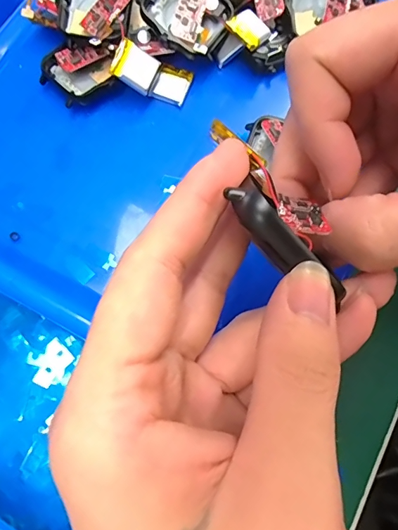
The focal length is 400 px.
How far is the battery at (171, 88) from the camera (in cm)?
22.4
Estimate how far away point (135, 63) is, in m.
0.205
